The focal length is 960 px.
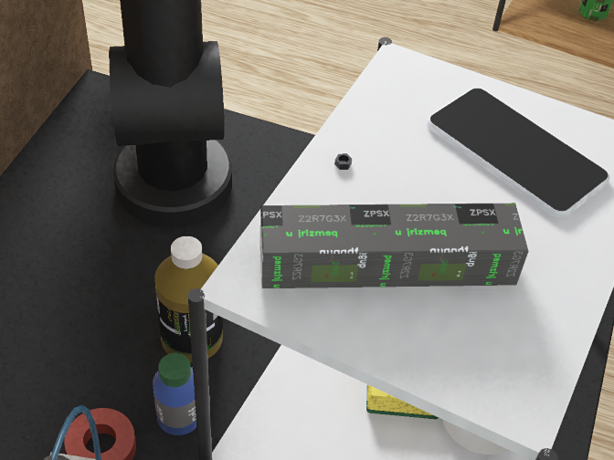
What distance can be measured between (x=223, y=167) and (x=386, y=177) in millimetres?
382

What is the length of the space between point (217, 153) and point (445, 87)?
0.365 m

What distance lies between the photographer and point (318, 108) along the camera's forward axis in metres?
2.451

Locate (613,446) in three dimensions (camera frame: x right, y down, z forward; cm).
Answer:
(58.7, 41.6, 186.3)

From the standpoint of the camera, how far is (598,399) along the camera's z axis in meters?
1.008

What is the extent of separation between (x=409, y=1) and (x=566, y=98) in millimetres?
551

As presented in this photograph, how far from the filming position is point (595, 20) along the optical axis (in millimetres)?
2722

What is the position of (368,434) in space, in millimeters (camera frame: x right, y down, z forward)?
(61, 203, 950)

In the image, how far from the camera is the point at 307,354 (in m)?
0.700

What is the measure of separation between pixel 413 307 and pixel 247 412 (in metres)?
0.303

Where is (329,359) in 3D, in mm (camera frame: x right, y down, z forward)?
(16, 93, 691)

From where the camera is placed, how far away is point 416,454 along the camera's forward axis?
0.940m

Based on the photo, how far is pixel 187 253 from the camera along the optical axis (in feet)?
2.994

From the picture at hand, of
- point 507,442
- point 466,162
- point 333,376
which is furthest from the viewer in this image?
point 333,376

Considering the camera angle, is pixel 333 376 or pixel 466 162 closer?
pixel 466 162

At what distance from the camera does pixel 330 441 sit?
943 mm

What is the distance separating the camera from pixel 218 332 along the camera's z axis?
3.280ft

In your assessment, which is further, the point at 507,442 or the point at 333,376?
the point at 333,376

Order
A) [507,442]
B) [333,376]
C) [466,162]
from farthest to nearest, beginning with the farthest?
[333,376] > [466,162] > [507,442]

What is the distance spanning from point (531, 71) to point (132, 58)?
5.865ft

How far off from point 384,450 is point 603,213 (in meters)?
0.319

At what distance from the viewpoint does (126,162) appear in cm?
114.6
